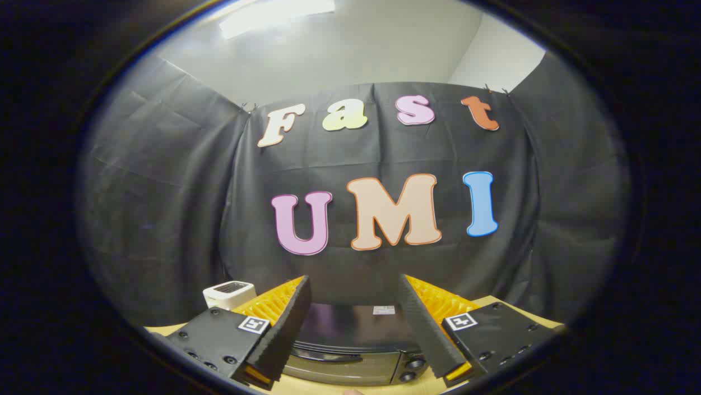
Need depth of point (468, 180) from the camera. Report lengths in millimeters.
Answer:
641 millimetres
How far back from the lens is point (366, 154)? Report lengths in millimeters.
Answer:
752 millimetres
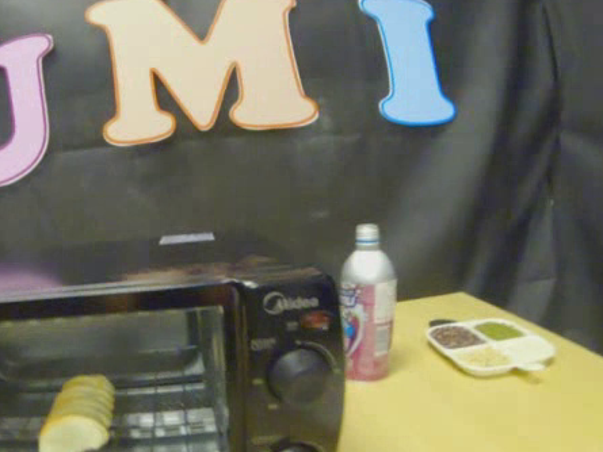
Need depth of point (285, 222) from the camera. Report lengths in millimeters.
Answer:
731 millimetres
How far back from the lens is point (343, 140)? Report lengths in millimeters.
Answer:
741 millimetres
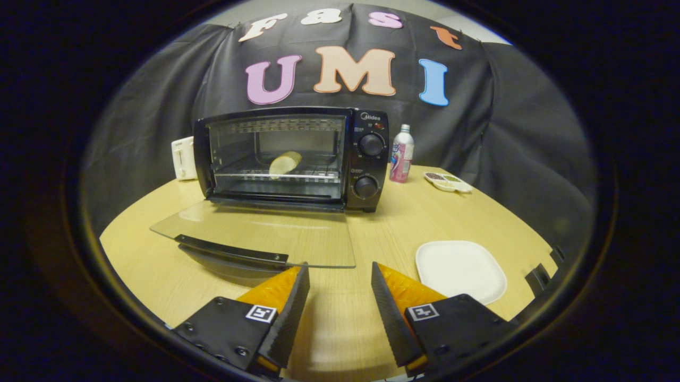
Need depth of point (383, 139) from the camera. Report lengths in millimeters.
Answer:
245 millimetres
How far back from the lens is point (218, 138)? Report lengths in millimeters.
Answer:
256 millimetres
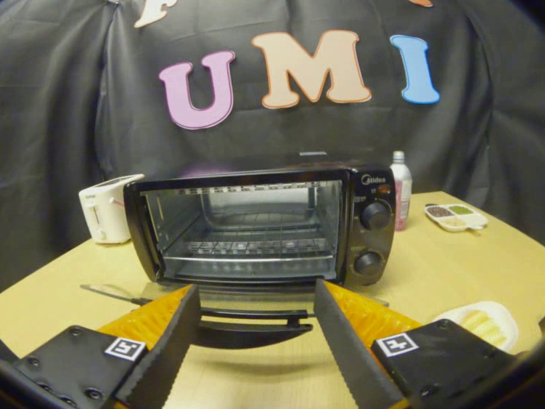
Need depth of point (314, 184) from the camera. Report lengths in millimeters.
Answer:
261 millimetres
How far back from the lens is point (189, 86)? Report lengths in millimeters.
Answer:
675 millimetres
